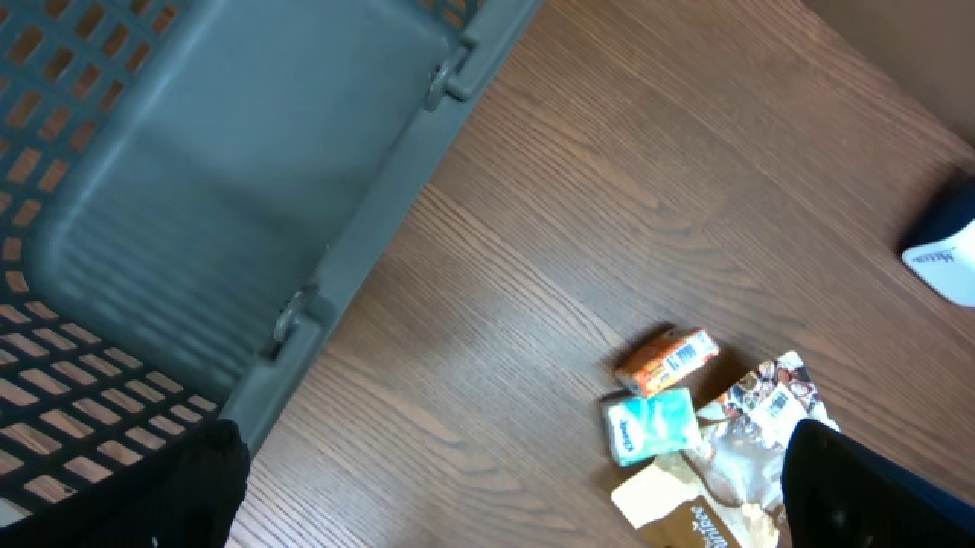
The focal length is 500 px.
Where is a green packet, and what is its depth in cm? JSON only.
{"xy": [651, 423], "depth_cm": 42.5}
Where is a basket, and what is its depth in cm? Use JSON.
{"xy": [229, 128], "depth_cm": 40.7}
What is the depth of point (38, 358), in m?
0.312
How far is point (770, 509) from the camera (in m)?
0.430
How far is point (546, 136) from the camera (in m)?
0.458
